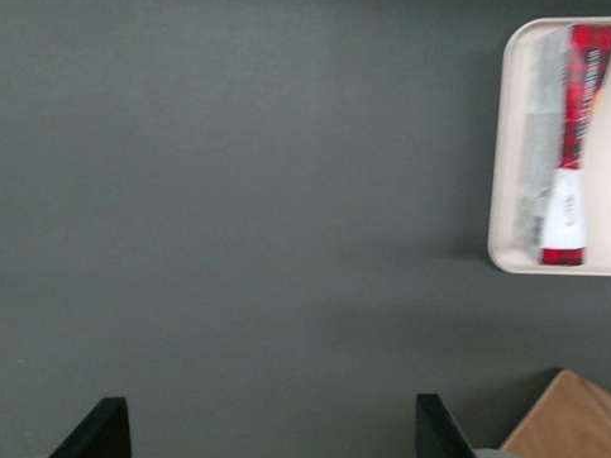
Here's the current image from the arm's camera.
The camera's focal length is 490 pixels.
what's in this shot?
A plain dark grey surface with a pale tray at the upper right holding a red, white and grey package, a brown wooden-looking object in the lower right corner, and two black gripper fingers at the bottom edge.
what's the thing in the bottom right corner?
a brown, wooden-looking object with a rounded corner
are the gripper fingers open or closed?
open
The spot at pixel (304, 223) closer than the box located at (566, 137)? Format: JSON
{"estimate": false}
